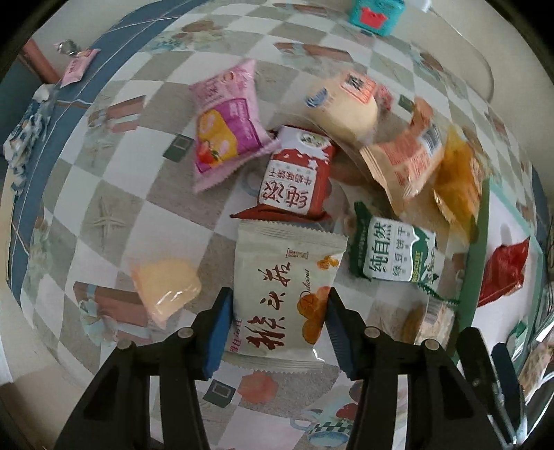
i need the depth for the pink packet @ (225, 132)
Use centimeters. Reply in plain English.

The range from the camera to the pink packet @ (225, 132) is 11.7cm.

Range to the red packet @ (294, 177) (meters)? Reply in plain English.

The z-distance from the camera to the red packet @ (294, 177) is 0.127m.

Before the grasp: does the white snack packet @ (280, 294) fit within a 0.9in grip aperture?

Nope

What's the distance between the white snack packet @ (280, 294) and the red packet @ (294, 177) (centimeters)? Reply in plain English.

The estimated distance from the red packet @ (294, 177) to the white snack packet @ (280, 294) is 7.0cm.

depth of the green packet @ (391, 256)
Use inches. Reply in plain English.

From where the picture was taken, the green packet @ (391, 256) is about 5.0in away.

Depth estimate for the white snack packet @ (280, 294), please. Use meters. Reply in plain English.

Looking through the camera, the white snack packet @ (280, 294) is about 0.106m away.

